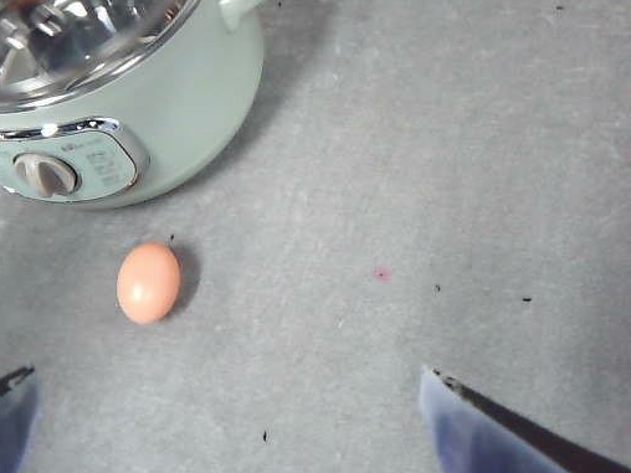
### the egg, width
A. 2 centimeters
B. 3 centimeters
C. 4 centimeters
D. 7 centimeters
C

